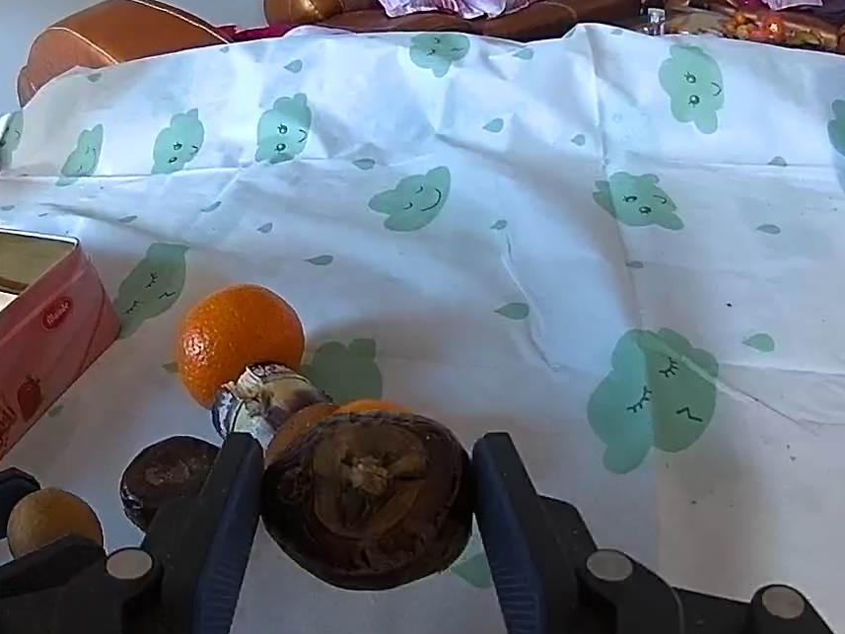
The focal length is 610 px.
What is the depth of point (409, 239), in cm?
29.8
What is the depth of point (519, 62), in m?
0.369
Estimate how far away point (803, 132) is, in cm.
30.1
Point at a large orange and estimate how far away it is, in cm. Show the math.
Position in the image: (233, 327)
Edges: (177, 364), (294, 311)
Span in pixels = sqrt((294 - 177)^2 + (364 - 311)^2) = 128 px
Real span ≈ 4.5 cm
Depth = focal length * real span / span in pixels = 610 * 4.5 / 128 = 21.4 cm
